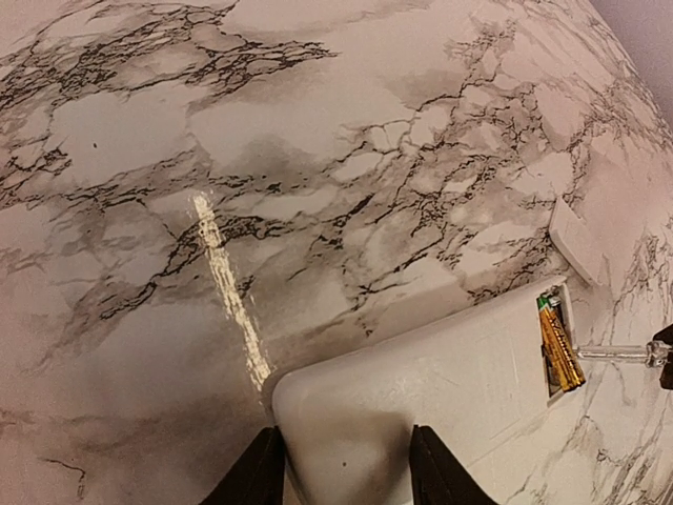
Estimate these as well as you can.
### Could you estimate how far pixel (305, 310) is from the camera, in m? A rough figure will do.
0.11 metres.

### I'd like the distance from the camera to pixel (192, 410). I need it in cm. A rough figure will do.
9 centimetres.

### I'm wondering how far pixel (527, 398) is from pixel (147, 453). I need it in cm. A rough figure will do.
13 centimetres.

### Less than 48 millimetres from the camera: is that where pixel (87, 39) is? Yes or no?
No.

